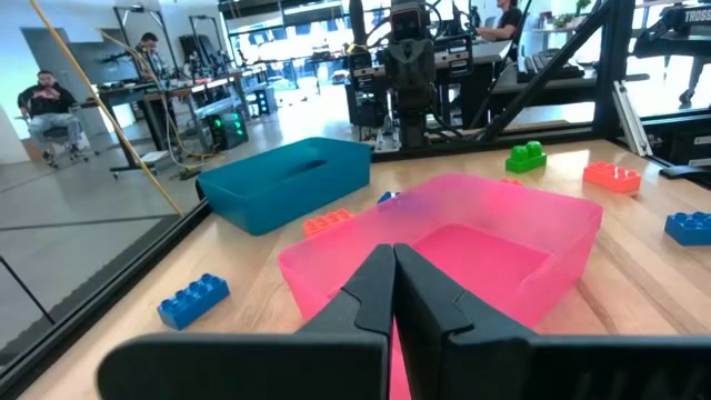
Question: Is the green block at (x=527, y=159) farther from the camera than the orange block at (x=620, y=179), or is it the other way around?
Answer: green block

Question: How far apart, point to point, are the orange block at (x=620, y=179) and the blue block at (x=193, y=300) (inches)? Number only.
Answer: 21.4

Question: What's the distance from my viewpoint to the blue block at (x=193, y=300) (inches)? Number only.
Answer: 14.3

